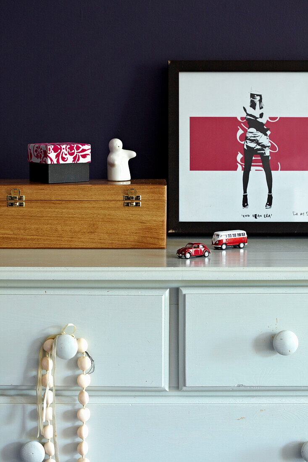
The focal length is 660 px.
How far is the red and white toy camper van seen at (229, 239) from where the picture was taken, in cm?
Around 121.7 centimetres.

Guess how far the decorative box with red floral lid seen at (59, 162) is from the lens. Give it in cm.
Roughly 122.4 centimetres.

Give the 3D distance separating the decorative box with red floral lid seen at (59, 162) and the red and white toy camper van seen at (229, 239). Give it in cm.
34.7 centimetres

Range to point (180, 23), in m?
Around 1.373 metres.

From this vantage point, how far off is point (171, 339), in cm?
Maybe 108.2 centimetres.

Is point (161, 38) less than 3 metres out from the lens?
Yep

